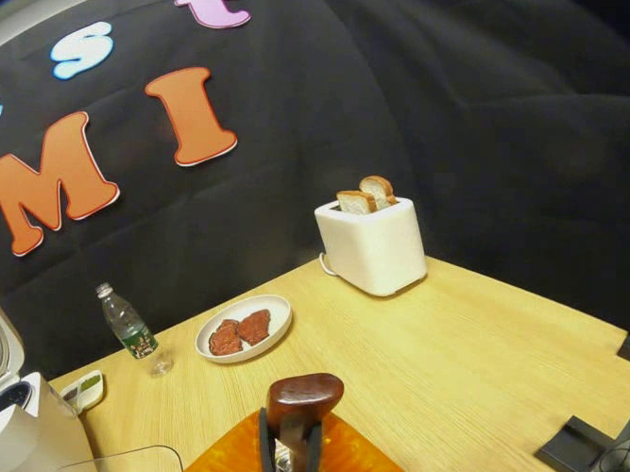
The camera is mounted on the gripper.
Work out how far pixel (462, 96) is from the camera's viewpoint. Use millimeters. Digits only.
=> 613
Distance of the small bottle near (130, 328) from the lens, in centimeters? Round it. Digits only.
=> 46
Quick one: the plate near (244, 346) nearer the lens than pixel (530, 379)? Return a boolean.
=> False
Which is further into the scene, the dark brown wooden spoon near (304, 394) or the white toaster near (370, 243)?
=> white toaster
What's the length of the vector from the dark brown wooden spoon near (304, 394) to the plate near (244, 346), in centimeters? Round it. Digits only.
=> 44
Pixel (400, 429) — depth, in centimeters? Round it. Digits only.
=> 25
